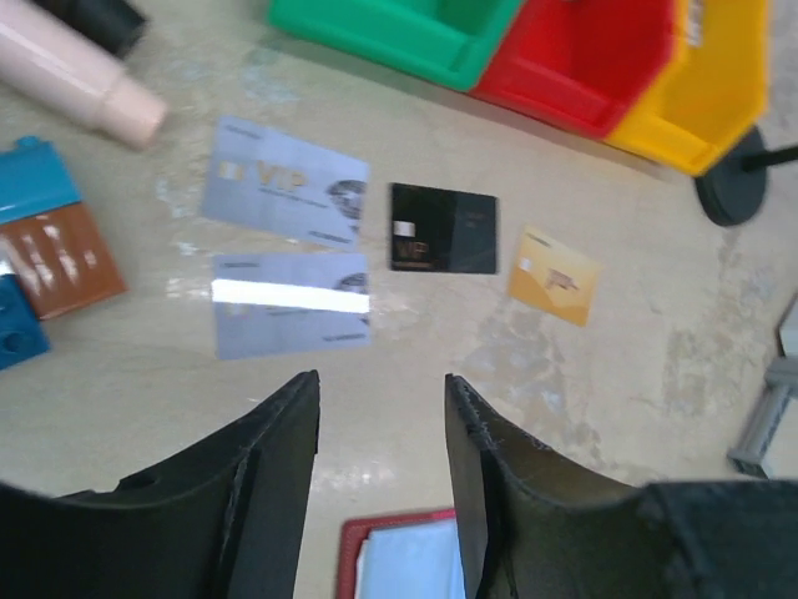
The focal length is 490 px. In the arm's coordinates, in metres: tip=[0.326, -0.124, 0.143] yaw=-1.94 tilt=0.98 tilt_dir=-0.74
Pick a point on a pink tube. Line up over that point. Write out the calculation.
Pink tube: pixel (75, 87)
Where the gripper would land: (274, 357)
Gap right in the picture: about -0.090 m
Gap up in the picture: about 0.112 m
Picture right, in the arm's axes = (cos(yaw), sin(yaw)) = (cos(-1.94), sin(-1.94)) = (-0.361, -0.933)
Picture up, in the arm's axes = (-sin(yaw), cos(yaw)) = (0.933, -0.361)
Move = gap right * picture right + gap up * picture up = -0.090 * (-0.361, -0.933) + 0.112 * (0.933, -0.361) = (0.137, 0.044) m
Target = tip + move = (0.326, -0.124) + (0.137, 0.044) = (0.463, -0.080) m
Distance to move = sqrt(0.137^2 + 0.044^2) = 0.144 m
Lined up to begin with (within 0.02 m)? 0.144 >= 0.02, so no
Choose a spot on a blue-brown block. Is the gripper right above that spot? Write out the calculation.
Blue-brown block: pixel (44, 268)
Where the gripper would land: (274, 357)
Gap right in the picture: about -0.097 m
Gap up in the picture: about 0.038 m
Picture right, in the arm's axes = (cos(yaw), sin(yaw)) = (cos(-1.94), sin(-1.94)) = (-0.361, -0.933)
Picture up, in the arm's axes = (-sin(yaw), cos(yaw)) = (0.933, -0.361)
Move = gap right * picture right + gap up * picture up = -0.097 * (-0.361, -0.933) + 0.038 * (0.933, -0.361) = (0.070, 0.077) m
Target = tip + move = (0.326, -0.124) + (0.070, 0.077) = (0.396, -0.047) m
Distance to move = sqrt(0.070^2 + 0.077^2) = 0.104 m
Lined up (within 0.02 m)? 0.104 >= 0.02, so no
